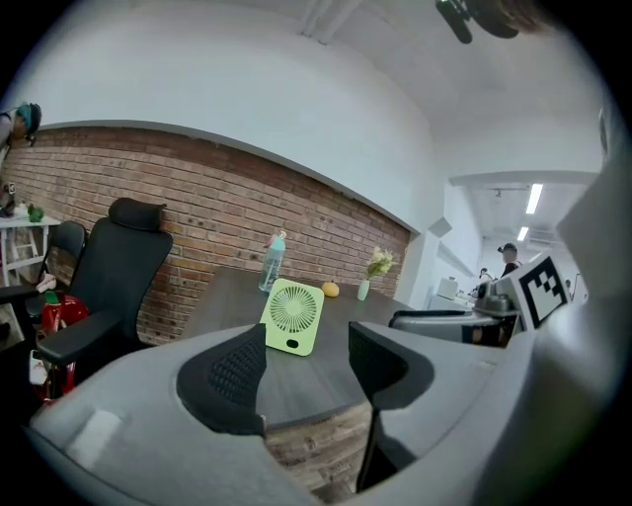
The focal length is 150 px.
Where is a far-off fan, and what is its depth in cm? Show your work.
Location: (294, 316)
Endpoints: (264, 310), (318, 323)
Span in pixels = sqrt((318 - 264)**2 + (323 - 310)**2) = 56 px
Real span ~ 13.2 cm
Depth = focal length * real span / span in pixels = 150 * 13.2 / 56 = 35.4 cm
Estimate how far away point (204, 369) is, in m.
0.039
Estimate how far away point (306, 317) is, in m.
0.336
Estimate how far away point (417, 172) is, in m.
1.267
